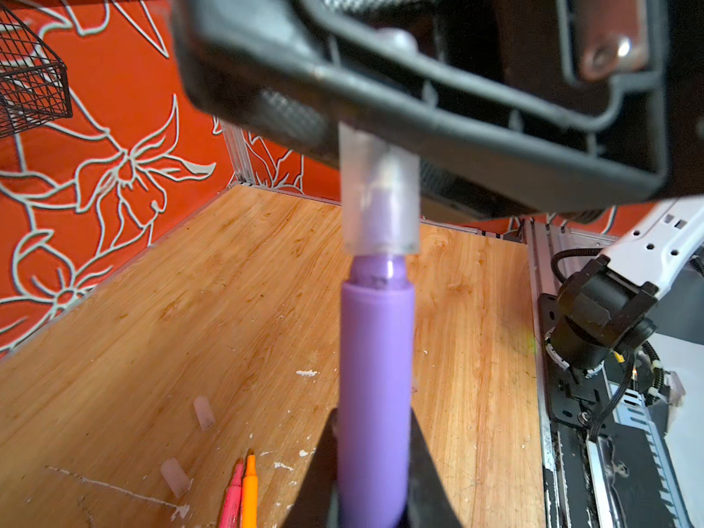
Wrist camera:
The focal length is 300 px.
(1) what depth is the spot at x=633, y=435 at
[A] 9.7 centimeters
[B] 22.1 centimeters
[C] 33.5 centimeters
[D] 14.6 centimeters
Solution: [C] 33.5 centimeters
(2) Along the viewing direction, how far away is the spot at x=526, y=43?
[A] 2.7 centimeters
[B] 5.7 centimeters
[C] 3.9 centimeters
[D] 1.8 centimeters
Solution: [B] 5.7 centimeters
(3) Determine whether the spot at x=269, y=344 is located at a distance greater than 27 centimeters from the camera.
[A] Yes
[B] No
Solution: [A] Yes
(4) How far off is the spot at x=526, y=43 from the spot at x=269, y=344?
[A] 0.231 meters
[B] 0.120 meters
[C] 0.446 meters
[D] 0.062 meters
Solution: [C] 0.446 meters
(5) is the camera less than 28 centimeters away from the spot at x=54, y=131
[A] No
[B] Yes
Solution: [A] No
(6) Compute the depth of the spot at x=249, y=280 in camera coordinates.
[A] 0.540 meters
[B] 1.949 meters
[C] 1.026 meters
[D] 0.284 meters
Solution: [A] 0.540 meters
